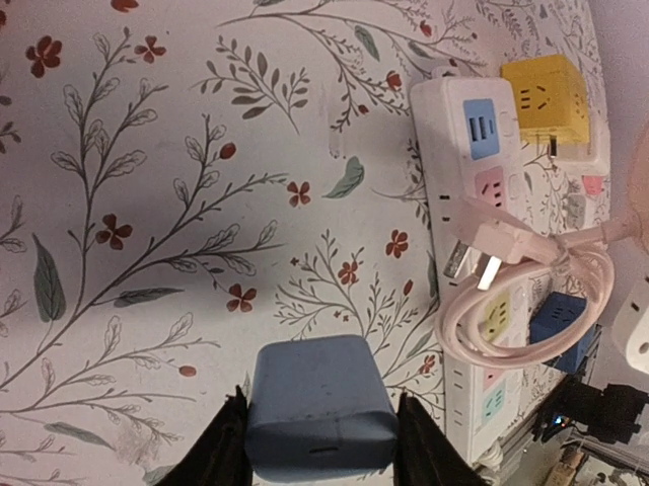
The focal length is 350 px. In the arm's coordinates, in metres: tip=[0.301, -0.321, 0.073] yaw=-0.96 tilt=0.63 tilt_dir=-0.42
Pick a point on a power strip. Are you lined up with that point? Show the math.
Power strip: pixel (464, 115)
Spot straight below the gripper: (322, 413)
Gap right in the image ≈ 0.114 m
Gap up in the image ≈ 0.107 m
Image right, in the arm's axes = (cos(yaw), sin(yaw)) = (cos(-0.96), sin(-0.96)) = (0.574, -0.819)
Image up, in the arm's axes = (-sin(yaw), cos(yaw)) = (0.819, 0.574)
Move = gap right × image right + gap up × image up = 0.114 × (0.574, -0.819) + 0.107 × (0.819, 0.574) = (0.153, -0.032) m
Goal = tip + move = (0.301, -0.321) + (0.153, -0.032) = (0.454, -0.353) m
Length of the move = √(0.153² + (-0.032)²) = 0.156 m
Lined up (within 0.02 m)? 0.156 ≥ 0.02, so no
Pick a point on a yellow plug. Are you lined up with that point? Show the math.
Yellow plug: pixel (551, 95)
Spot straight below the gripper: (322, 413)
Gap right in the image ≈ 0.207 m
Gap up in the image ≈ 0.139 m
Image right, in the arm's axes = (cos(yaw), sin(yaw)) = (cos(-0.96), sin(-0.96)) = (0.574, -0.819)
Image up, in the arm's axes = (-sin(yaw), cos(yaw)) = (0.819, 0.574)
Move = gap right × image right + gap up × image up = 0.207 × (0.574, -0.819) + 0.139 × (0.819, 0.574) = (0.233, -0.090) m
Goal = tip + move = (0.301, -0.321) + (0.233, -0.090) = (0.534, -0.411) m
Length of the move = √(0.233² + (-0.090)²) = 0.250 m
Lined up (within 0.02 m)? 0.250 ≥ 0.02, so no
